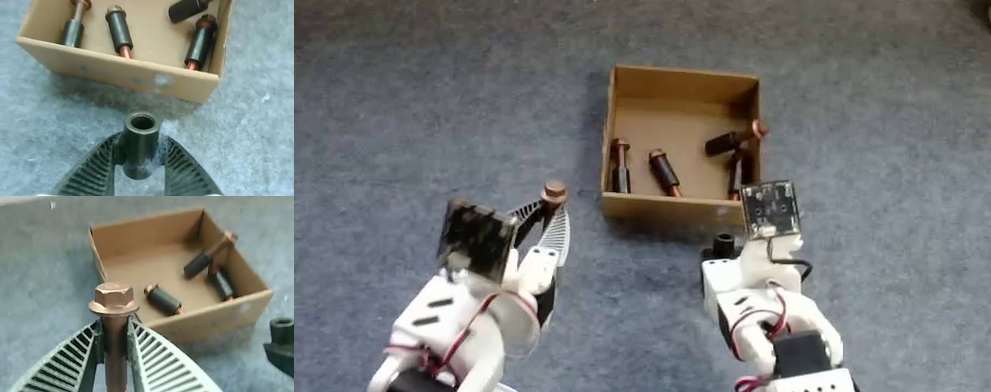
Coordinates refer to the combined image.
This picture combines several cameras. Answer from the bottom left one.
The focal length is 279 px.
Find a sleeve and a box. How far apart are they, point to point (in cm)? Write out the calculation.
Sleeve: pixel (283, 328), depth ≈ 20.6 cm
Box: pixel (218, 313), depth ≈ 25.2 cm
Gap in the image plane ≈ 3.3 cm
Depth gap = 25.2 − 20.6 = 4.6 cm
Distance = √(gap in the image plane² + depth gap²) = √(3.3² + 4.6²) = 5.7 cm
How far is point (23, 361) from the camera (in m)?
0.274
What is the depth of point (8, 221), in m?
0.416
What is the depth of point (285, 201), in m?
0.443
